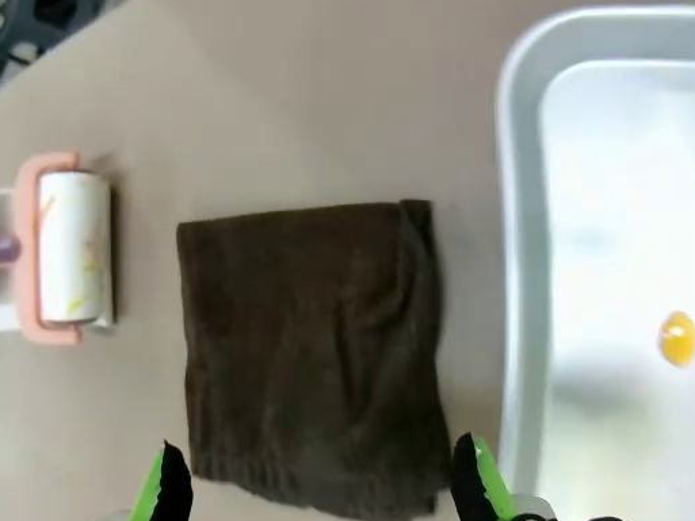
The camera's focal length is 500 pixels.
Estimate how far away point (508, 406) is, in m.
0.189
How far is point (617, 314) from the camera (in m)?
0.185
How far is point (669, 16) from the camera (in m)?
0.143
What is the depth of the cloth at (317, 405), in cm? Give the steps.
True size ≈ 16.9 cm
Edges: (307, 208), (323, 512)
Apparent size = sqrt((323 - 307)^2 + (512 - 208)^2) = 304 px
Distance from the camera = focal length * true size / apparent size = 500 * 16.9 / 304 = 27.8 cm
